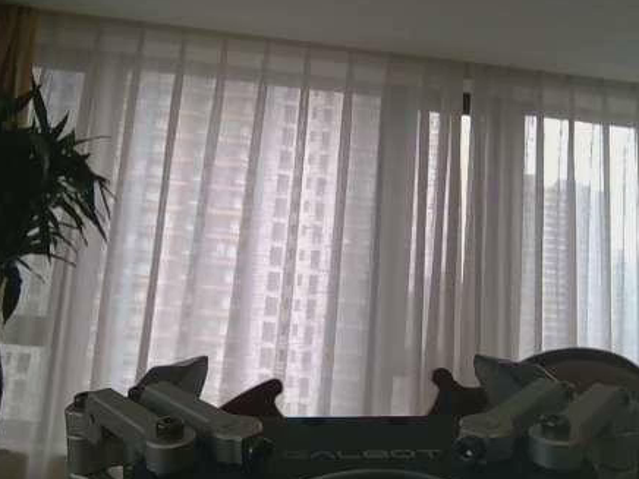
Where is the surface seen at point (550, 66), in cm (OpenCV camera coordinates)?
(102.3, -76.7, 255.6)

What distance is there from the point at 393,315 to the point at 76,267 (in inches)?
53.59

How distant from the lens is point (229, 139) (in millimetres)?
2553

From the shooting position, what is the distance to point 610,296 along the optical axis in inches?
104.32

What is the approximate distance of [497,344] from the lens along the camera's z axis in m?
2.546

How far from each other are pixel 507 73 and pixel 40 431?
2.609 meters

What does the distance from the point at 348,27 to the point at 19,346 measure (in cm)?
187.8

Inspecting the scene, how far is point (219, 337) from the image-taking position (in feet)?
7.928

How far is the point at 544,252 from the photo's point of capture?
265.5 cm

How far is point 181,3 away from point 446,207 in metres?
1.413

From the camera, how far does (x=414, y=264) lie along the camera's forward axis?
2.562 metres

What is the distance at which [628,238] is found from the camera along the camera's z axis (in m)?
2.701

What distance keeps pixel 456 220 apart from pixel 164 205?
1291 mm

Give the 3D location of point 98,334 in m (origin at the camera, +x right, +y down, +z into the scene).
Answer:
(-0.907, 0.392, 2.369)

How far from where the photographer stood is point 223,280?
8.052 feet

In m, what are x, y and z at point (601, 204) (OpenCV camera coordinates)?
(1.325, -0.166, 2.719)

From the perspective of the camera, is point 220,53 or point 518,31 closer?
point 518,31

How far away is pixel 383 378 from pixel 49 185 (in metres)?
1.512

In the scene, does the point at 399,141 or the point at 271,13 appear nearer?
the point at 271,13

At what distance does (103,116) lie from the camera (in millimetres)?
2523
